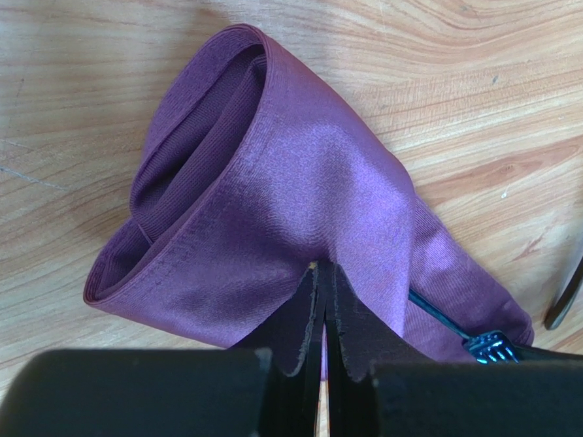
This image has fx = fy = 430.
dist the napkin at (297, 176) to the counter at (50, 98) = 6 centimeters
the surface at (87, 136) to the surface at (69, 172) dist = 1 centimeter
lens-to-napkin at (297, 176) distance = 12 centimeters
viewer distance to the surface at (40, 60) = 10 centimeters
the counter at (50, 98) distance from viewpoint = 10 centimeters
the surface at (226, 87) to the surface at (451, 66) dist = 8 centimeters
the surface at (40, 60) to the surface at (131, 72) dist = 2 centimeters
